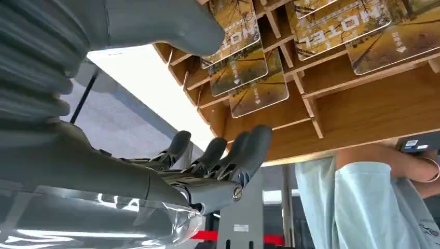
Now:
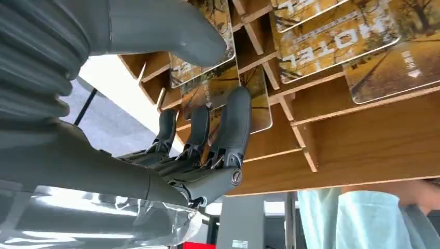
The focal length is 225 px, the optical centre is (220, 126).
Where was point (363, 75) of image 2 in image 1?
[362, 52]
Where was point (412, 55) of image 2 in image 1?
[399, 35]
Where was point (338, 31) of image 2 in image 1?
[343, 17]
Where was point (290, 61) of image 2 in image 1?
[305, 42]
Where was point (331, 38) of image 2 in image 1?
[338, 22]
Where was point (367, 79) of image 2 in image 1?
[365, 55]
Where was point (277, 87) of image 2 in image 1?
[292, 65]
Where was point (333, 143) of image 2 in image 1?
[335, 115]
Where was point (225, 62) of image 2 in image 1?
[251, 44]
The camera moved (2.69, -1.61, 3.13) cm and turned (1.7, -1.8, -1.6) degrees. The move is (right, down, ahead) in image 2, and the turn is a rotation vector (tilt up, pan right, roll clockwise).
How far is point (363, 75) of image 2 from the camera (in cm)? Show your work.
Same point in image 1: (362, 52)
Lens distortion: small
Without the rotation = (362, 52) rotated by (-1.7, 1.8, 1.6) degrees = (373, 62)
Disparity in y = 62 - 75 = -13 px
Pixels from centre = 62 - 126 = -64 px
Depth = (focal length * move down - pixels from centre * move ahead) / disparity = (225 * (-1.61) - (-64) * 3.13) / (-13) = (-362.25 - (-200.32)) / (-13) = -161.93 / (-13) = 12.5 cm
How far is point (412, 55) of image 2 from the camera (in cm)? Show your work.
Same point in image 1: (399, 35)
Lens distortion: small
Without the rotation = (399, 35) rotated by (-1.7, 1.8, 1.6) degrees = (411, 46)
Disparity in y = 46 - 55 = -9 px, too small to triangulate
Depth by eye ≈ 11.0 cm
